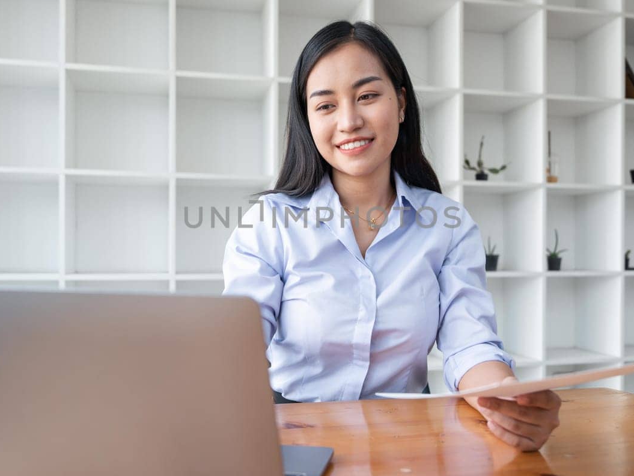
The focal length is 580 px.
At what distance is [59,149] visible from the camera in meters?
2.29

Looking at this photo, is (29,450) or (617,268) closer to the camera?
(29,450)

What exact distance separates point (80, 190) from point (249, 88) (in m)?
0.87

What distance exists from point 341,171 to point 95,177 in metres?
1.25

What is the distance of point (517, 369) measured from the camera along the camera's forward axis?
2.74 metres

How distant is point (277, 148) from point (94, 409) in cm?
191

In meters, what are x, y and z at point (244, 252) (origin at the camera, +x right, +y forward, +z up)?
(-0.17, 1.37, -0.03)

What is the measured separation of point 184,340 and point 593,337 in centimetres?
284

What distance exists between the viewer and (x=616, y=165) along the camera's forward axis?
8.88 feet

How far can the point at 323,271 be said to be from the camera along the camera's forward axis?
1.32m

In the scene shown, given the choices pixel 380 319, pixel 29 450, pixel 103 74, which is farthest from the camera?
pixel 103 74

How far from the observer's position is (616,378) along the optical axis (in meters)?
2.75

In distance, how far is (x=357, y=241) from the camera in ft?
4.69

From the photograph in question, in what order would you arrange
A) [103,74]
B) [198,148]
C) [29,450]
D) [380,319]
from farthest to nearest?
[198,148] → [103,74] → [380,319] → [29,450]

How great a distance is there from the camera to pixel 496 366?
113 cm

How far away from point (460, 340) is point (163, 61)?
1.98 m

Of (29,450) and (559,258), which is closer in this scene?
(29,450)

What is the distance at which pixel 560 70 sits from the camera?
302 centimetres

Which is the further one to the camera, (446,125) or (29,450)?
(446,125)

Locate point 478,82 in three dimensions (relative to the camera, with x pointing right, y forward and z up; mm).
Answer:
(822, 2940, 795)

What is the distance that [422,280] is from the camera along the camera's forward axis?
4.32 feet

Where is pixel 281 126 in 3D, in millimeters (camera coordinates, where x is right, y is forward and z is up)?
(-161, 2640, 511)

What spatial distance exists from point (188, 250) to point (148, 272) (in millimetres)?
259
